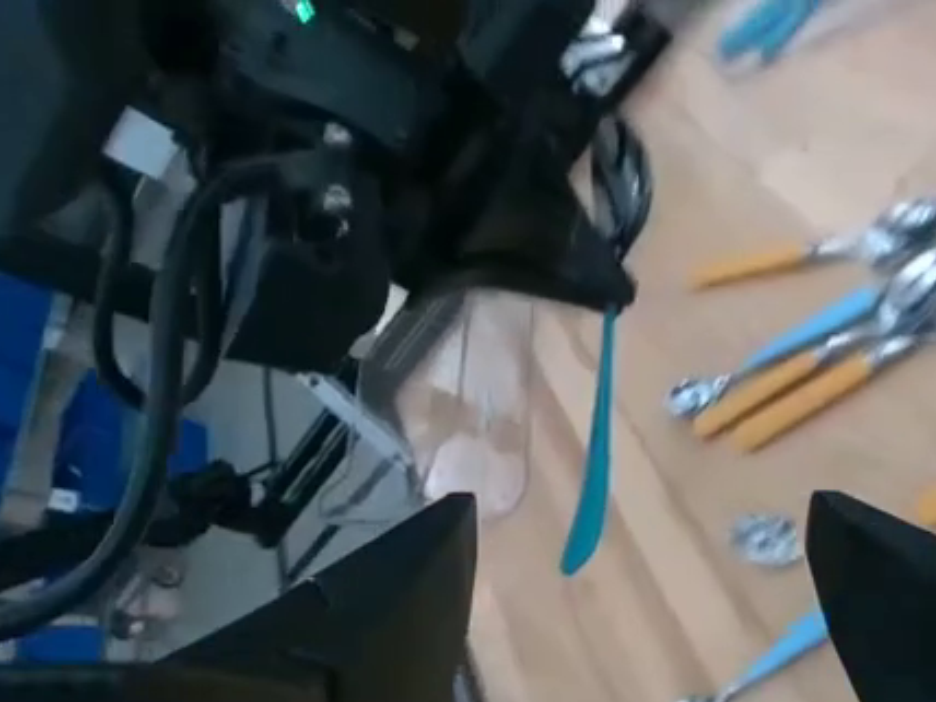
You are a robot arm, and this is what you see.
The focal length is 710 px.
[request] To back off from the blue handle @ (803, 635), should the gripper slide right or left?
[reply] Left.
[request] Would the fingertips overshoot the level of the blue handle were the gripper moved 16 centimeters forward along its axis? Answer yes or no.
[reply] No.
